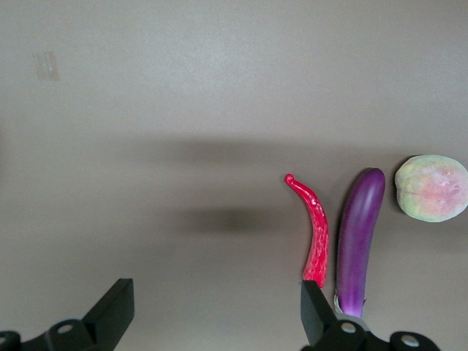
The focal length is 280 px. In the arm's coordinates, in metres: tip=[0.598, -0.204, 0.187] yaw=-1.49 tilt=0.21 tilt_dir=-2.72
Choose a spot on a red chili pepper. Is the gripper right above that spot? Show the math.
Red chili pepper: pixel (317, 259)
Spot straight below the gripper: (216, 185)
Offset right in the picture: about 0.125 m
Offset up in the picture: about -0.098 m
Picture right, in the arm's axes = (cos(yaw), sin(yaw)) = (cos(-1.49), sin(-1.49)) = (0.081, -0.997)
Picture up, in the arm's axes = (-sin(yaw), cos(yaw)) = (0.997, 0.081)
Move = offset right * picture right + offset up * picture up = 0.125 * (0.081, -0.997) + (-0.098) * (0.997, 0.081) = (-0.088, -0.133) m
Target = tip + move = (0.598, -0.204) + (-0.088, -0.133) = (0.510, -0.337) m
Length of the move = sqrt((-0.088)^2 + (-0.133)^2) = 0.159 m
Lined up (within 0.02 m)? 0.159 >= 0.02, so no
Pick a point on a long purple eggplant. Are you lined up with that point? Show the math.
Long purple eggplant: pixel (364, 201)
Spot straight below the gripper: (216, 185)
Offset right in the picture: about 0.174 m
Offset up in the picture: about -0.017 m
Picture right, in the arm's axes = (cos(yaw), sin(yaw)) = (cos(-1.49), sin(-1.49)) = (0.081, -0.997)
Picture up, in the arm's axes = (-sin(yaw), cos(yaw)) = (0.997, 0.081)
Move = offset right * picture right + offset up * picture up = 0.174 * (0.081, -0.997) + (-0.017) * (0.997, 0.081) = (-0.003, -0.175) m
Target = tip + move = (0.598, -0.204) + (-0.003, -0.175) = (0.595, -0.379) m
Length of the move = sqrt((-0.003)^2 + (-0.175)^2) = 0.175 m
Lined up (within 0.02 m)? 0.175 >= 0.02, so no
